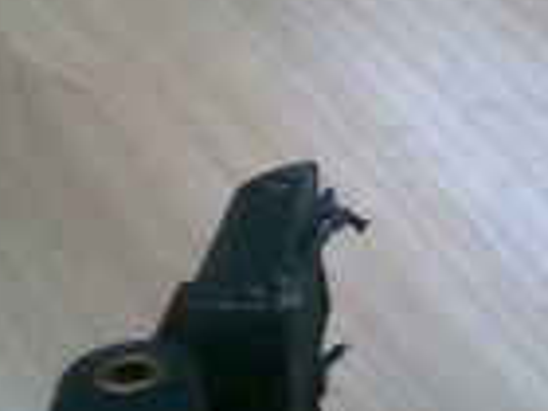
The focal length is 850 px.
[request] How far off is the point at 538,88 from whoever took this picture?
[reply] About 19.1 centimetres from the camera.
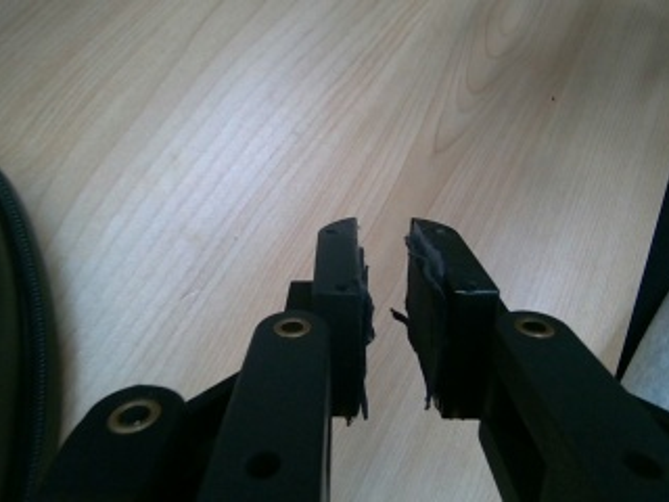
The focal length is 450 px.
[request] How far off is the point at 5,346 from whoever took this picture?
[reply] About 13.1 centimetres from the camera.
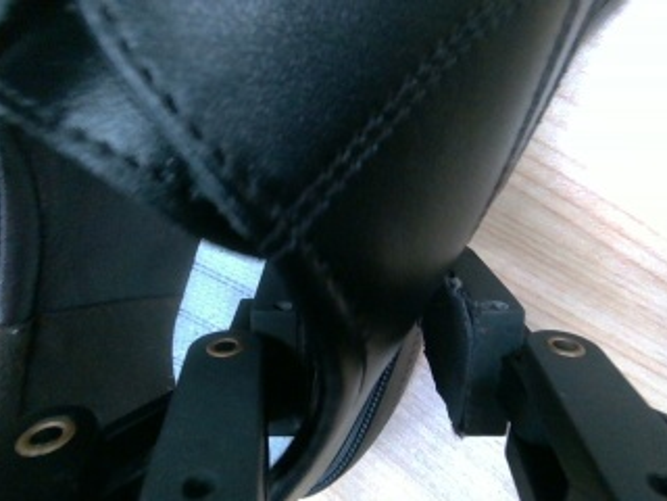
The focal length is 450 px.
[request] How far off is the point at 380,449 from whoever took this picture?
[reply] About 14.7 centimetres from the camera.
